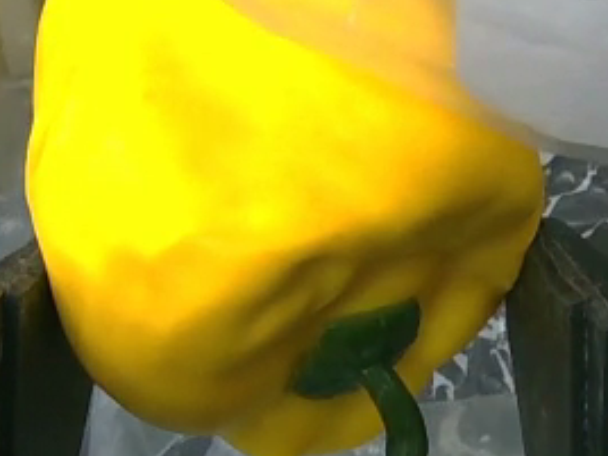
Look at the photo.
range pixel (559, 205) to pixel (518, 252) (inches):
4.0
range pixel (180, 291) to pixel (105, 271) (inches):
0.4
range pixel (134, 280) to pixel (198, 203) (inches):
0.4
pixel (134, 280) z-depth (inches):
4.1
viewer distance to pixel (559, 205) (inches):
8.7
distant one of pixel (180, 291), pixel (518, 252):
pixel (518, 252)
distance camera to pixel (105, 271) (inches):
4.2
